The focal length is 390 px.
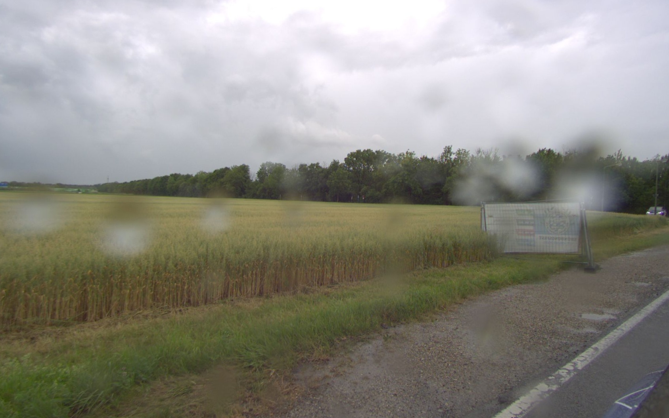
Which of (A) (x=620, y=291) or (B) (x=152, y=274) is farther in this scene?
(A) (x=620, y=291)

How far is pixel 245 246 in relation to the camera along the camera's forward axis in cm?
761

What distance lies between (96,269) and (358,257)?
5636mm

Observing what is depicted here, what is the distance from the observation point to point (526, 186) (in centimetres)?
8135

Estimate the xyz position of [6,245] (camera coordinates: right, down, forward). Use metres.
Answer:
(-5.35, 0.57, 6.12)

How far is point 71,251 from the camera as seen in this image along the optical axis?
5781mm

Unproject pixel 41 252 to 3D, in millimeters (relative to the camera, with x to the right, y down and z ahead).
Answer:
(-4665, 674, 6001)

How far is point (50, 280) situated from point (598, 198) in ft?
279

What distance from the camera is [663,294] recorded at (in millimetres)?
7319

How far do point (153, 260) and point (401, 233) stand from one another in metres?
7.35

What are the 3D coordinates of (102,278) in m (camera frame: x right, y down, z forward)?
(-3.73, 1.07, 6.12)

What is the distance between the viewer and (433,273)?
381 inches

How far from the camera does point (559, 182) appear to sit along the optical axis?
76.8 m

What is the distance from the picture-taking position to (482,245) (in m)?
13.2

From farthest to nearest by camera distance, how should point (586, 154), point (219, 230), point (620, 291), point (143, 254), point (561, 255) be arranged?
point (586, 154)
point (561, 255)
point (219, 230)
point (620, 291)
point (143, 254)

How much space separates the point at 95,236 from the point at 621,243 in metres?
21.3

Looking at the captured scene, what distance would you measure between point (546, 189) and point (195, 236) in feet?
272

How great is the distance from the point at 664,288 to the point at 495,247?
5580 millimetres

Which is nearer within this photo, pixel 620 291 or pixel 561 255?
pixel 620 291

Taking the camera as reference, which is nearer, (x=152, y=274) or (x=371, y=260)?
(x=152, y=274)

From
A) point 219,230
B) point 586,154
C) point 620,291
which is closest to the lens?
point 620,291

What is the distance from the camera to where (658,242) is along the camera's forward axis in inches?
754

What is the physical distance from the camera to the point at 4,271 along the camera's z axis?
5.06m
